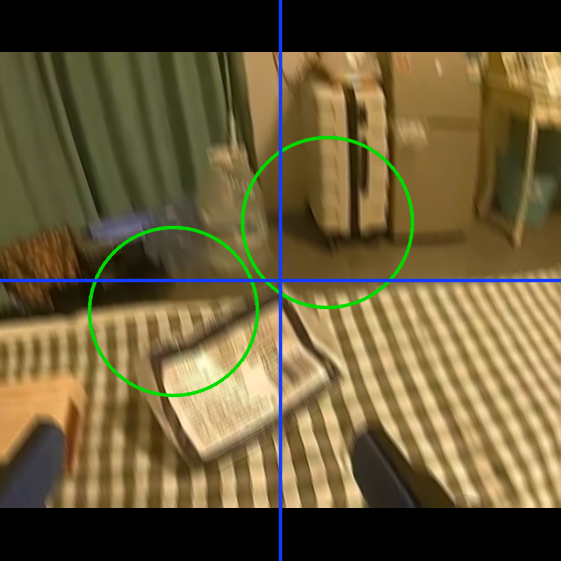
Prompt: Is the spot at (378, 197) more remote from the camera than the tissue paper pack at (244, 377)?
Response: Yes.

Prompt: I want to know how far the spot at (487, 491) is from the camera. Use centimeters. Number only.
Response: 19.8

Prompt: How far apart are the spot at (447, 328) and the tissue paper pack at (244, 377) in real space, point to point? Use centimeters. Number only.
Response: 17.0

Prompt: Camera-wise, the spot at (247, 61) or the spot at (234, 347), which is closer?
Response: spot at (234, 347)

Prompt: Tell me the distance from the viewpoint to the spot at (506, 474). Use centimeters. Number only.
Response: 20.5

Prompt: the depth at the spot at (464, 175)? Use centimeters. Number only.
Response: 145.9

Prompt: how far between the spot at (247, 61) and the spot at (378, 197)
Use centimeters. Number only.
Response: 78.6

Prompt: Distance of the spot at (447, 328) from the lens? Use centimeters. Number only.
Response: 30.7

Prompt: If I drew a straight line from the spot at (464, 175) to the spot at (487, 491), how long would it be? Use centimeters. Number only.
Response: 150.1

